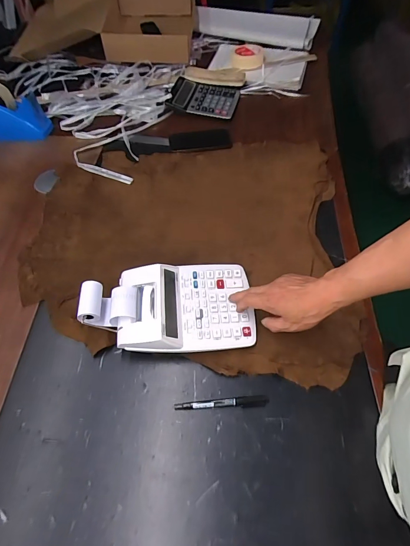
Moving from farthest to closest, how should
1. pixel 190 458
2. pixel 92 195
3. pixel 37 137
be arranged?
pixel 37 137 → pixel 92 195 → pixel 190 458

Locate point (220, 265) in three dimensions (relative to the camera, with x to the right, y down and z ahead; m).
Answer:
(0.028, -0.014, 0.615)

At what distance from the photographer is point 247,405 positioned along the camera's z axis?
19.84 inches

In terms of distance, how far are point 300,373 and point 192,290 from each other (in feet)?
0.727

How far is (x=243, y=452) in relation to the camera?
0.473 meters

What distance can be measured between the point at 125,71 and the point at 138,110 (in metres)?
0.265

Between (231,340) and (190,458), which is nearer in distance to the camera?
(190,458)

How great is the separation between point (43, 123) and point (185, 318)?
29.93 inches

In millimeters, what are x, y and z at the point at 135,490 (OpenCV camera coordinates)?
(-94, 293, 448)

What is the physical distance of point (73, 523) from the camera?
435 millimetres

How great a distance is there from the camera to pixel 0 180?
88.4cm

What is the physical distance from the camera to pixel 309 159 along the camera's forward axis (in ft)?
2.691

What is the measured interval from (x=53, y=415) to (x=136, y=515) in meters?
0.185

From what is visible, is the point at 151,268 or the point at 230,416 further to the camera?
the point at 151,268

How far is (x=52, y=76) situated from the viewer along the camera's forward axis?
1.106 metres

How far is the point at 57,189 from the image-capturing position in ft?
2.608

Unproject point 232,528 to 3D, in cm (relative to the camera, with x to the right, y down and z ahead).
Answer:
(3.5, 32.4, 42.1)

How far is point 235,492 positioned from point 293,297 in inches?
10.77

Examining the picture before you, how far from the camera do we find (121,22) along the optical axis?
1345 mm

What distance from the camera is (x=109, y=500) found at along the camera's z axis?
0.444 metres

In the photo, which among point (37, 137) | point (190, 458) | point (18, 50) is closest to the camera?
point (190, 458)

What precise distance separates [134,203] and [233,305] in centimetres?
34.3
